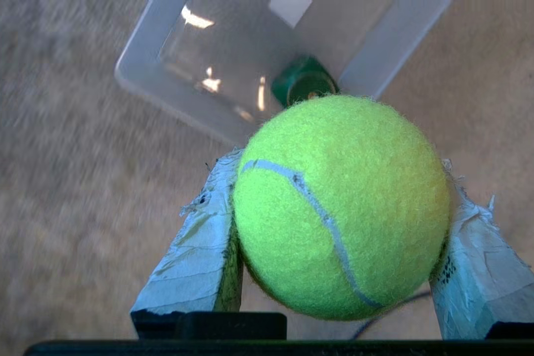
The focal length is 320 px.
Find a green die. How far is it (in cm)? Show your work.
Position in the image: (302, 84)
Endpoints: (281, 104), (326, 69)
Apparent span = √((326 − 281)² + (104 − 69)²) = 57 px
Actual span ≈ 4.9 cm
Distance = focal length × actual span / apparent span = 320 × 4.9 / 57 = 27.5 cm
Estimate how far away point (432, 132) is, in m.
0.38
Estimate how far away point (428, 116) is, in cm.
37.2
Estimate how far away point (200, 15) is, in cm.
28.1
